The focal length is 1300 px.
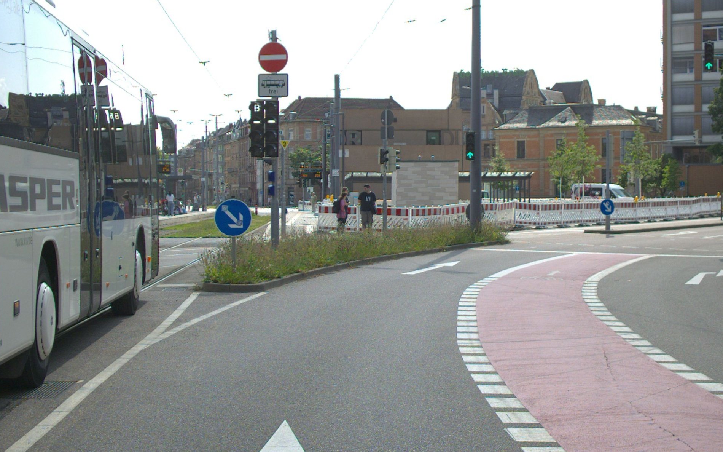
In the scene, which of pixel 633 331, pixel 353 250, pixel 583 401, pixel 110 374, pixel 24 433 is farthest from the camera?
pixel 353 250

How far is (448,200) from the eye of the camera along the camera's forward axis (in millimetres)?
56747

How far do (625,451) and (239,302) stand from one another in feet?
35.3

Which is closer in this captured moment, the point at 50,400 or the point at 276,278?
the point at 50,400

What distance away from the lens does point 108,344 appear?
44.3 ft

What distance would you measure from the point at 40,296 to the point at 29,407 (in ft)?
2.63

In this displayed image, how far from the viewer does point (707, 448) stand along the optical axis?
8272mm

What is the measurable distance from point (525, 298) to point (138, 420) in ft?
38.4

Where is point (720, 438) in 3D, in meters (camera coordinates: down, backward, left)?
(1.38, -8.55, -2.35)

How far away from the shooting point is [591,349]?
45.8 feet

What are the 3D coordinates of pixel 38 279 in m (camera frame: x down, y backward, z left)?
(0.39, -9.45, 2.34)

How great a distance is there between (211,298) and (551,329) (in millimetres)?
5522

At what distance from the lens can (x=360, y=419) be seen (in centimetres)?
913

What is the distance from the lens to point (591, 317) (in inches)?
684

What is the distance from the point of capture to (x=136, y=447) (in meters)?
8.00

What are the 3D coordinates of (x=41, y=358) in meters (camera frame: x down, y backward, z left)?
(1.00, -9.85, 2.42)

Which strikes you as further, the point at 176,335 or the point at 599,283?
the point at 599,283

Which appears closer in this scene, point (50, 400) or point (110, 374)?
point (50, 400)

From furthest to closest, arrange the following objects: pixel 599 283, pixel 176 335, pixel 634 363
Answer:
1. pixel 599 283
2. pixel 176 335
3. pixel 634 363

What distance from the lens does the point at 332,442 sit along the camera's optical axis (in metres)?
8.20

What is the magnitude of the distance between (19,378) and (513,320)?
27.5ft

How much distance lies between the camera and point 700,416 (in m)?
9.54

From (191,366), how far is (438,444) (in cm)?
410
